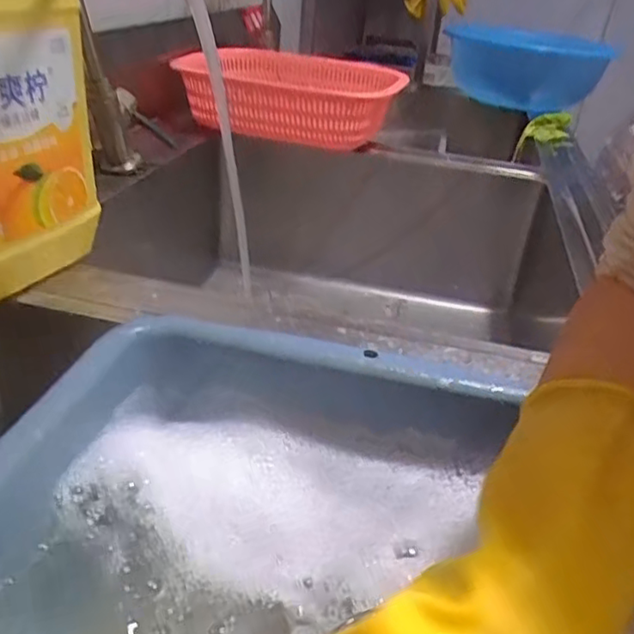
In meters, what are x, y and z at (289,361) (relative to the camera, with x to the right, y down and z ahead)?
(-0.019, 0.032, 0.456)

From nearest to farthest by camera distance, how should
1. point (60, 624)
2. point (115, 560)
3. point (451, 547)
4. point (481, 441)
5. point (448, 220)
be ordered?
1. point (60, 624)
2. point (115, 560)
3. point (451, 547)
4. point (481, 441)
5. point (448, 220)

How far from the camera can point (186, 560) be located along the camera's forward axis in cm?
35.0

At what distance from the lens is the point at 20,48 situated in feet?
1.415

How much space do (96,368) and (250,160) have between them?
544mm

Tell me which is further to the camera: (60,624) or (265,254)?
(265,254)

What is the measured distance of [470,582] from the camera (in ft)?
0.734

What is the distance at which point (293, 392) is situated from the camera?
457 mm

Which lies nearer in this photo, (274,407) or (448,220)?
(274,407)

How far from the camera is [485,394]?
0.431m

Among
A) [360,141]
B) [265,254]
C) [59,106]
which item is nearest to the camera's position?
[59,106]

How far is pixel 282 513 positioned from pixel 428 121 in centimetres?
125.1

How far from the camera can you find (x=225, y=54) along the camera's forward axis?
116.5cm

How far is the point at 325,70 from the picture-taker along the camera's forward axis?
0.991 m

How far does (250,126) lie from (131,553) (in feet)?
2.653

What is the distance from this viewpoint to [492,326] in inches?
39.26

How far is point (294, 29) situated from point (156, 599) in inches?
108.00

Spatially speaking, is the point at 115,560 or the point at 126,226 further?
the point at 126,226

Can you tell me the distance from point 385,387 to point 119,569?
0.663 feet

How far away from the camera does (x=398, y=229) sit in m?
1.240

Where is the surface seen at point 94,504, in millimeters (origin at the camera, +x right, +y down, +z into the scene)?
(-129, 109, 371)

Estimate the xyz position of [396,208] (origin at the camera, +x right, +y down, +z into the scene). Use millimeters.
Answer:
(149, -204, 1196)

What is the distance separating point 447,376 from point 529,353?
90 mm
